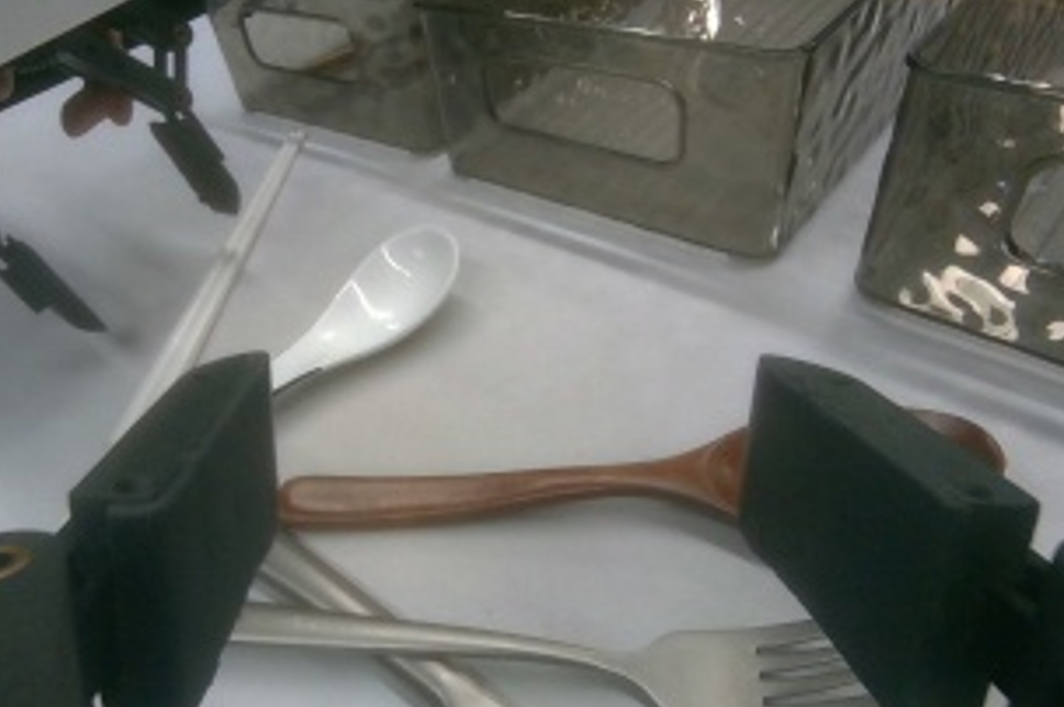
- Suppose the image were accidentally flipped horizontally. Would the white ceramic spoon @ (397, 288) then show up to the left or right of the brown spoon @ (694, 477)?
= right
- Reading the picture as a north-up map, is the brown spoon @ (694, 477) further north than the white ceramic spoon @ (397, 288)?
= no
- Would pushing the brown spoon @ (694, 477) to the right, as seen from the camera, move it toward the white ceramic spoon @ (397, 288)?
= no
